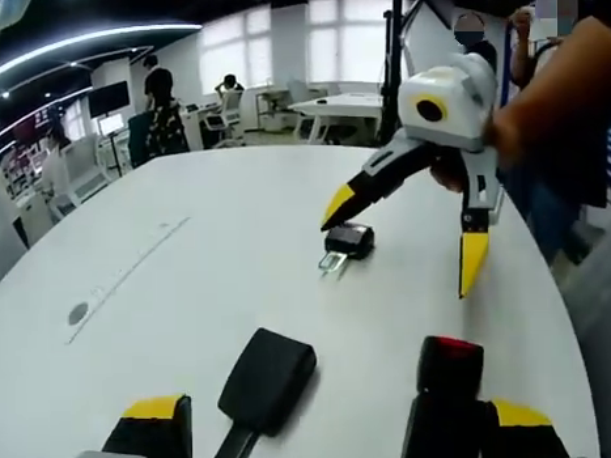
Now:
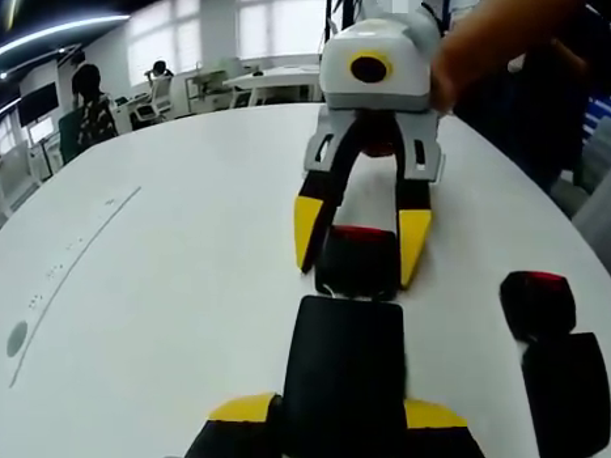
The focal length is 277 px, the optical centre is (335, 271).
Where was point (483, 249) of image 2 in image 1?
[435, 306]
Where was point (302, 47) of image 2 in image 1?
[368, 75]
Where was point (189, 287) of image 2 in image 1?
[211, 302]
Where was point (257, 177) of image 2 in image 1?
[280, 222]
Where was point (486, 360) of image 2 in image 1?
[387, 393]
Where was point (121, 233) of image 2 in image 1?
[173, 252]
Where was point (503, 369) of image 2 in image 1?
[399, 403]
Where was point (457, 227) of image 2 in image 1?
[421, 284]
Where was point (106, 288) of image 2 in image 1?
[156, 291]
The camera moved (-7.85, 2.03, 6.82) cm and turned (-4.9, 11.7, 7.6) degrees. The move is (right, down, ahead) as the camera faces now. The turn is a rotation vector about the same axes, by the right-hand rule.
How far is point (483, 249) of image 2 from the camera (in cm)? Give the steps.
Same point in image 1: (435, 306)
Lens distortion: too large to triangulate
Depth by eye ~ 21.1 cm
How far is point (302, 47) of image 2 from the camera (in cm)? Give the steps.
Same point in image 1: (368, 75)
Lens distortion: too large to triangulate
Depth by eye ~ 274.5 cm
